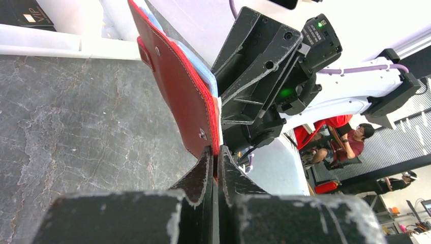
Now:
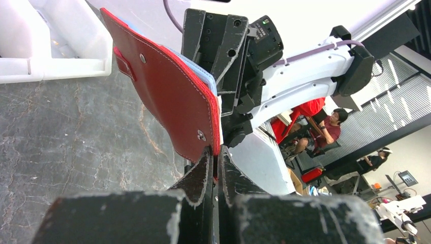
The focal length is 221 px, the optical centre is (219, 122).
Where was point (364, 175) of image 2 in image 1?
[382, 196]
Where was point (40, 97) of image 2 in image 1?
[85, 74]
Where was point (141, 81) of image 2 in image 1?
moved
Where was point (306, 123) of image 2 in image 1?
[328, 134]
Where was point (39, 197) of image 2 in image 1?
[76, 169]
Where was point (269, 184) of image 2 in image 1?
[287, 190]
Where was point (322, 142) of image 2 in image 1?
[342, 156]
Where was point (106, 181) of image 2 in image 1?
[135, 163]
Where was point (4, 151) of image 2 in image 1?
[51, 120]
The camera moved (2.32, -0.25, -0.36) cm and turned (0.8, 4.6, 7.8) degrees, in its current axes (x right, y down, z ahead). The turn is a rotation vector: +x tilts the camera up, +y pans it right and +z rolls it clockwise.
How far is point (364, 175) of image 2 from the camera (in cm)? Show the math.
Same point in image 1: (382, 196)
Lens distortion: small
With the camera's turn undone = (382, 196) rotated by (-0.8, -4.6, -7.8) degrees = (365, 175)
Parallax in x = 365 - 364 = 1 px, too small to triangulate
Depth ≈ 382.4 cm
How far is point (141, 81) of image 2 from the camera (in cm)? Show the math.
Same point in image 1: it moved, so can't triangulate
Depth ≈ 16.3 cm
